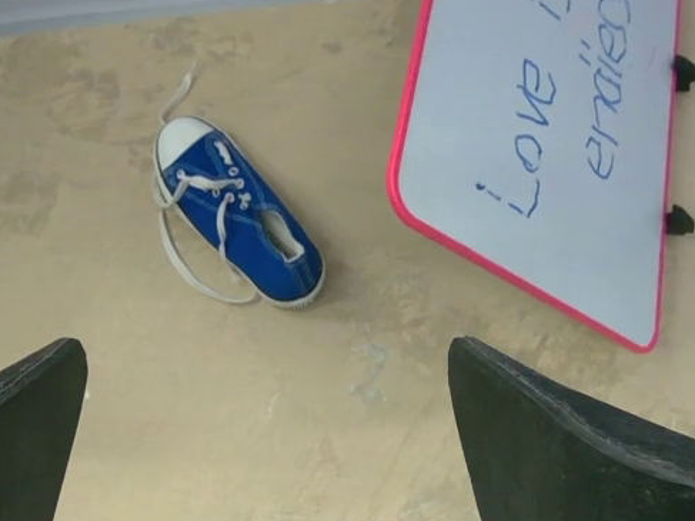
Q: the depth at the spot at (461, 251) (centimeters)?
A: Approx. 38.5 centimeters.
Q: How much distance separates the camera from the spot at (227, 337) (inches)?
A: Approx. 23.0 inches.
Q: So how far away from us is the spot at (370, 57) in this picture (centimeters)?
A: Approx. 69.0 centimeters.
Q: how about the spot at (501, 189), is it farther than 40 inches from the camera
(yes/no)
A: No.
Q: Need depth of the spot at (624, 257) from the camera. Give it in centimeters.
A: Approx. 50.1 centimeters.
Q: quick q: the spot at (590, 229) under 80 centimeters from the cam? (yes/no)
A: Yes.
